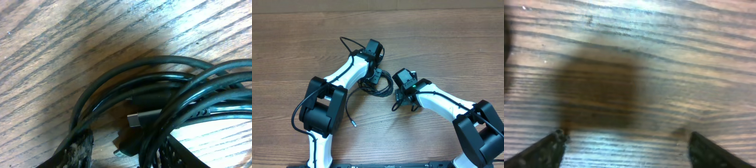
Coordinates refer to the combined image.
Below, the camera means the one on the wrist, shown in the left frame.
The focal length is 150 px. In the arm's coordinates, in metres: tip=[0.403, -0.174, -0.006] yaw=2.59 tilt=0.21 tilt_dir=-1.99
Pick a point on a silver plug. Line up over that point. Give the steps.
Silver plug: pixel (139, 118)
Where the gripper would land: (126, 138)
Error right in the picture ≈ 0.008 m
Error up in the picture ≈ 0.016 m
Picture right, in the arm's axes = (cos(yaw), sin(yaw)) = (cos(2.59), sin(2.59)) = (-0.852, 0.524)
Picture up, in the arm's axes = (-sin(yaw), cos(yaw)) = (-0.524, -0.852)
Move = error right × picture right + error up × picture up = 0.008 × (-0.852, 0.524) + 0.016 × (-0.524, -0.852) = (-0.015, -0.009) m
Goal = tip + move = (0.403, -0.174) + (-0.015, -0.009) = (0.388, -0.183) m
Length of the move = √((-0.015)² + (-0.009)²) = 0.017 m
Lined up to begin with (within 0.02 m)? 0.017 < 0.02, so yes
